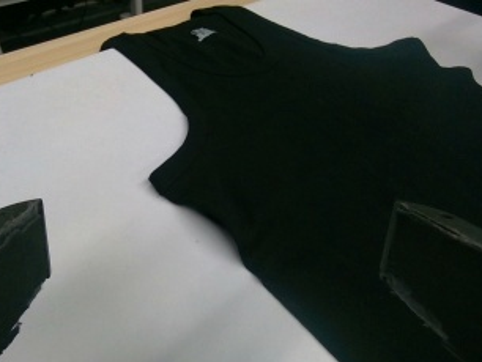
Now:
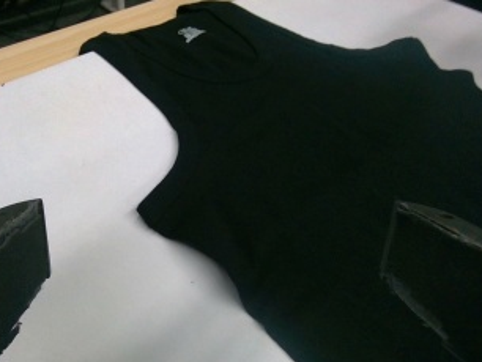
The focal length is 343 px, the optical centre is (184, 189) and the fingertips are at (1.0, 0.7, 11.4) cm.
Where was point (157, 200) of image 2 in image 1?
[167, 171]
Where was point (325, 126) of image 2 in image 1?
[326, 114]
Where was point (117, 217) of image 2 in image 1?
[130, 187]
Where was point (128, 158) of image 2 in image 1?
[142, 136]
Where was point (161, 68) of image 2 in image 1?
[174, 62]
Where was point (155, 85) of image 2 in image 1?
[168, 77]
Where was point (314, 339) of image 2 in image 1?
[307, 291]
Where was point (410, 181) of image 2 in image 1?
[407, 164]
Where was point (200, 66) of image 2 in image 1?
[210, 61]
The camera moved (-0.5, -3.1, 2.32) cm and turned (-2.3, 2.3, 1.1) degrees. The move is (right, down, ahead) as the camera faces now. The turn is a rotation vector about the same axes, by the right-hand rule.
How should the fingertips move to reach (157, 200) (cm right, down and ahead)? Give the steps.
Same point in image 1: (167, 171)
Lens distortion: small
With the camera's turn undone = (167, 171) rotated by (2.3, -2.3, -1.1) degrees = (153, 158)
Shift in y = 158 - 200 = -42 px
Pixels from centre = 158 - 189 = -31 px
Depth = (focal length · move down - pixels from centre · move ahead) / shift = (343 · (-3.1) - (-31) · 2.32) / (-42) = (-1063.3 - (-71.92)) / (-42) = -991.38 / (-42) = 23.6 cm
Right of the camera = (x - centre x) · depth / focal length = (157 - 184) · 23.6 / 343 = -1.9 cm
Down from the camera = (y - centre y) · depth / focal length = (200 - 189) · 23.6 / 343 = 0.8 cm
From the fingertips = (right, down, depth) - fingertips = (-1.9, 0.8, 23.6) - (1.0, 0.7, 11.4) = (-2.9, 0.1, 12.2) cm
Is that point where the fingertips would close? no
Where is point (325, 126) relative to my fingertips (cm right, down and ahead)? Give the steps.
Same point in image 1: (326, 114)
Lens distortion: small
With the camera's turn undone = (326, 114) rotated by (2.3, -2.3, -1.1) degrees = (310, 98)
Shift in y = 98 - 126 = -28 px
Pixels from centre = 98 - 189 = -91 px
Depth = (focal length · move down - pixels from centre · move ahead) / shift = (343 · (-3.1) - (-91) · 2.32) / (-28) = (-1063.3 - (-211.12)) / (-28) = -852.18 / (-28) = 30.4 cm
Right of the camera = (x - centre x) · depth / focal length = (325 - 184) · 30.4 / 343 = 12.5 cm
Down from the camera = (y - centre y) · depth / focal length = (126 - 189) · 30.4 / 343 = -5.6 cm
From the fingertips = (right, down, depth) - fingertips = (12.5, -5.6, 30.4) - (1.0, 0.7, 11.4) = (11.5, -6.3, 19.0) cm
Is that point where the fingertips would close? no
